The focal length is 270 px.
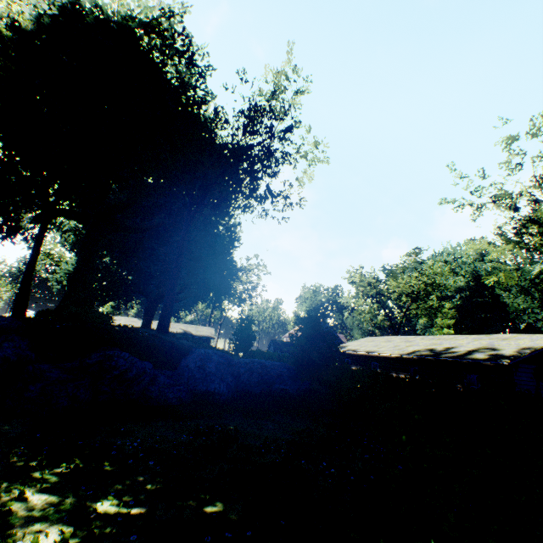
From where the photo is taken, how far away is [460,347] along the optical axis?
67.4ft

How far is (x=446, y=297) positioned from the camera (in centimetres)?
7119

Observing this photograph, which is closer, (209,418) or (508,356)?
(209,418)

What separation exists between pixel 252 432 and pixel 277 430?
105cm

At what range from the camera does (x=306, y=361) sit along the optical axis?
14.2 m

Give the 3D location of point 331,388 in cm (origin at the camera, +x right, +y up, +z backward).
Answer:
(364, -710, -1653)

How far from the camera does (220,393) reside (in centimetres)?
1331

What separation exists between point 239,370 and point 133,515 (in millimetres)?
10289

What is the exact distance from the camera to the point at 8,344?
10586mm

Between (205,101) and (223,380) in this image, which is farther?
(205,101)

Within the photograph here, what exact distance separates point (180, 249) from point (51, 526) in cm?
1600

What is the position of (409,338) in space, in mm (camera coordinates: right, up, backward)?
(14861, -7179, -29266)

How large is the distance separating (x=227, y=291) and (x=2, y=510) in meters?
43.6

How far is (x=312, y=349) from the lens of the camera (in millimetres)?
14266

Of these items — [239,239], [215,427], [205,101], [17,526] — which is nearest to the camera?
[17,526]

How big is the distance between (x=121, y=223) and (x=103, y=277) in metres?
11.5

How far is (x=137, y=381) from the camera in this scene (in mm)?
11555

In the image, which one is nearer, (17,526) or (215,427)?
(17,526)

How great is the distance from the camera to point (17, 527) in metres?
3.98

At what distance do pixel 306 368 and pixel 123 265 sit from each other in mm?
34934

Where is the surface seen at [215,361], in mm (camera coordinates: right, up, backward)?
(-3010, -4893, -14703)

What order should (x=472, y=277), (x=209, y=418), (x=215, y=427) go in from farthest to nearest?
(x=472, y=277), (x=209, y=418), (x=215, y=427)

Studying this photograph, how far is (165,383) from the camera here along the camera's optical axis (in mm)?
13070
